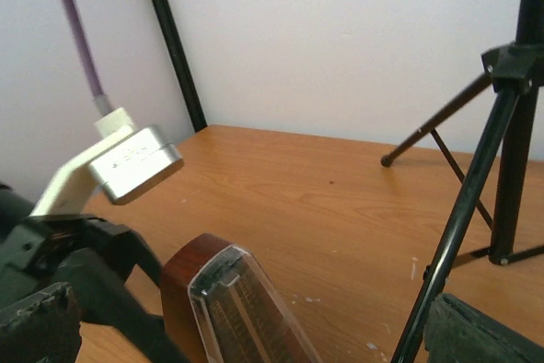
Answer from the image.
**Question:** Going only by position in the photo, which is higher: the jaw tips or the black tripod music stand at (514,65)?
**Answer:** the black tripod music stand at (514,65)

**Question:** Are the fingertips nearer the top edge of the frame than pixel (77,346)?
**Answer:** yes

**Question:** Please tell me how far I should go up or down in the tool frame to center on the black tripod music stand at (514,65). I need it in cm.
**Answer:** 2.9 centimetres up

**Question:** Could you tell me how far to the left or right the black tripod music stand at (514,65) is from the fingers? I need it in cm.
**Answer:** 17.7 centimetres right

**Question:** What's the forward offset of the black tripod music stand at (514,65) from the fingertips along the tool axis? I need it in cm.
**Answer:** ~18.5 centimetres

